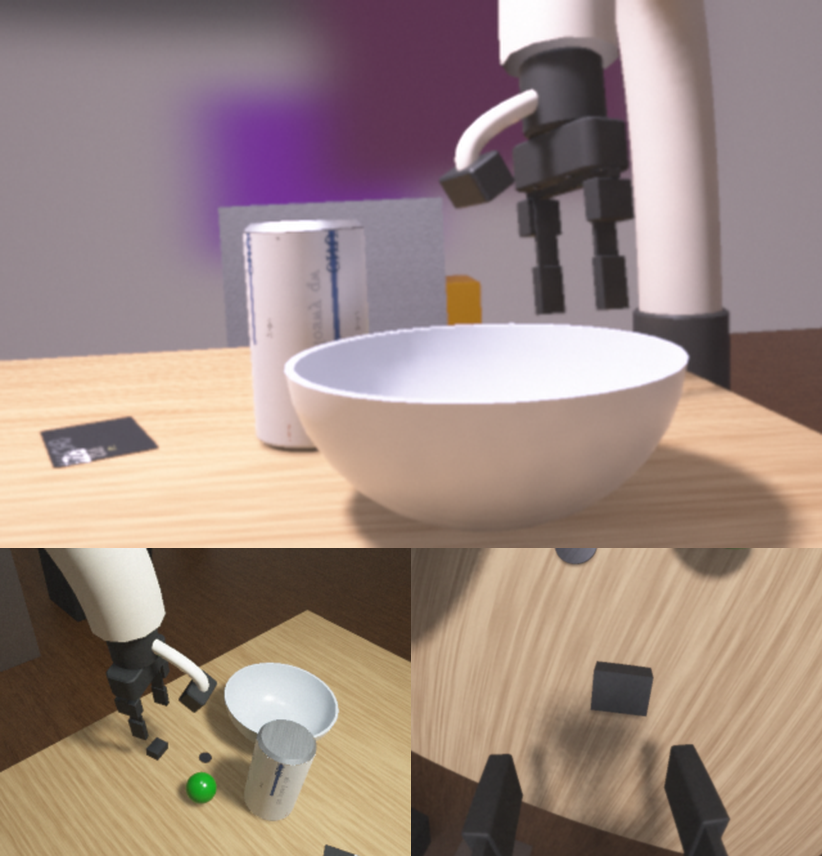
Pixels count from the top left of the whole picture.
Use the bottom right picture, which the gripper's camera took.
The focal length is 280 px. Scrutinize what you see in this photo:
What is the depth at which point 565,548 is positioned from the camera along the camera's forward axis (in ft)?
0.362

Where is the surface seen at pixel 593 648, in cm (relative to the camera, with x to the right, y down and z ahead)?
(-1.1, -2.5, 13.2)

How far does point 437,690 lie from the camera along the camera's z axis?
143 mm

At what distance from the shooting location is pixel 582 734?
15.2 centimetres

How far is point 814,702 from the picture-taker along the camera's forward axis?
0.138m

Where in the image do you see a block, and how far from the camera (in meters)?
[621,689], 0.125 meters

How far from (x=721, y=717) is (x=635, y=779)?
2.46 inches

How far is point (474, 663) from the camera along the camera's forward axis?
0.136 metres

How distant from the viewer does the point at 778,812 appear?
176 mm

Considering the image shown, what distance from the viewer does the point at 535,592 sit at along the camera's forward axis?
0.396 ft

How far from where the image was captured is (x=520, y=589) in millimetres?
120

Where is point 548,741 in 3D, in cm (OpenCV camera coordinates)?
(-3.9, 2.2, 15.5)
